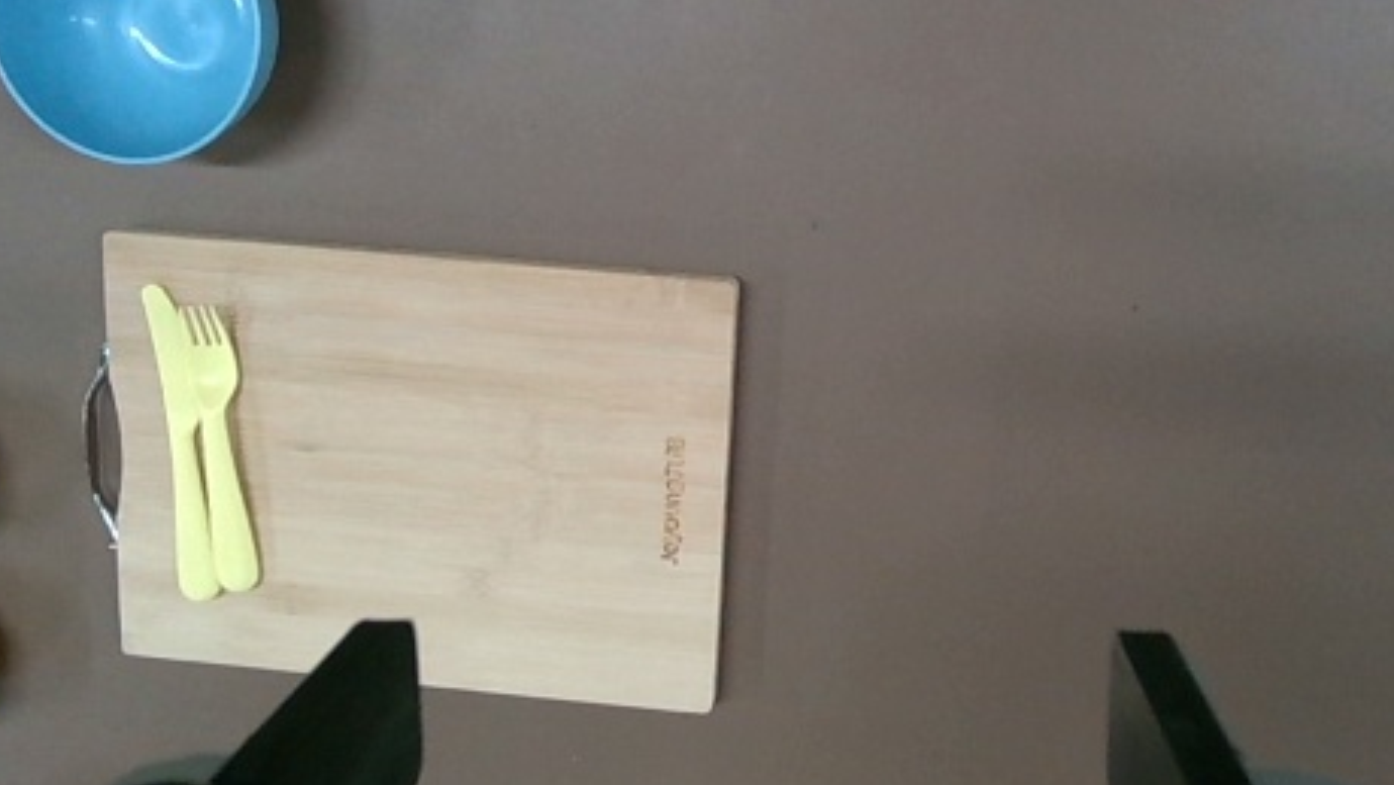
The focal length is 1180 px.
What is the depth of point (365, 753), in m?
0.13
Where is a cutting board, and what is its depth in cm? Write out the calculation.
Position in the image: (483, 444)
Edges: (121, 449), (726, 495)
Size in the image = √((726 - 121)² + (495 - 449)²) = 607 px
Physical size ≈ 32.4 cm
Distance from the camera = focal length × physical size / size in the image = 1180 × 32.4 / 607 = 63.0 cm
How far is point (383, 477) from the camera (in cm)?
61.6
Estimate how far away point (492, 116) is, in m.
0.59
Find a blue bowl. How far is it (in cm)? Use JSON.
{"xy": [125, 4], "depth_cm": 57.2}
